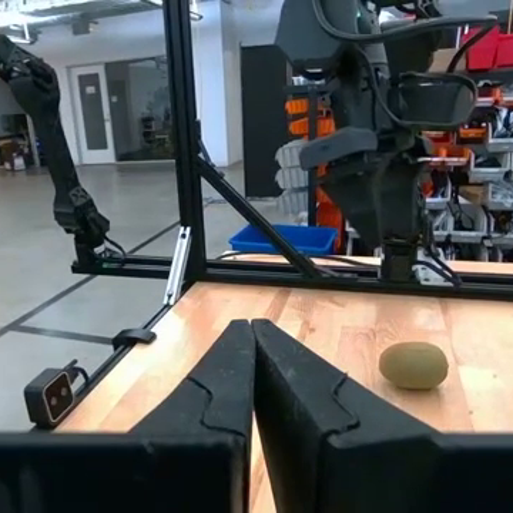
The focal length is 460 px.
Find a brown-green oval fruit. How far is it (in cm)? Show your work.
Position in the image: (411, 362)
Edges: (413, 342), (413, 389)
Span in the image = 389 - 342 = 47 px
Physical span ≈ 5.2 cm
Distance from the camera = focal length * physical span / span in the image = 460 * 5.2 / 47 = 50.9 cm
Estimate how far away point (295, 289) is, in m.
0.811
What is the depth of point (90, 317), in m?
2.768
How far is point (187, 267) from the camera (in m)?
0.866
